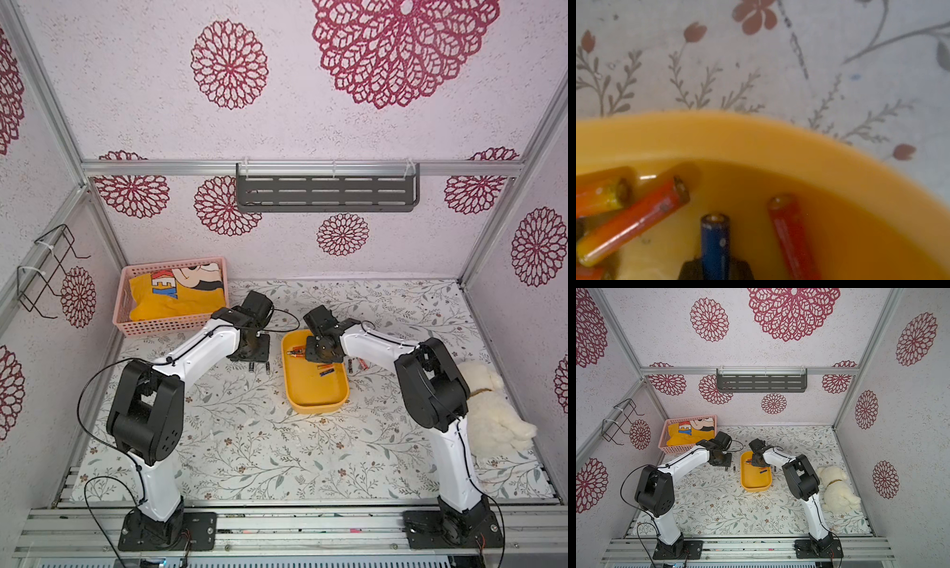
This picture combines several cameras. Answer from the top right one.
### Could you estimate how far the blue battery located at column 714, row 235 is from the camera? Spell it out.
nine centimetres

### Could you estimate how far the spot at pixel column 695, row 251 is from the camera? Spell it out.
ten centimetres

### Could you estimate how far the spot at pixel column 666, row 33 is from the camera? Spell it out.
ten centimetres

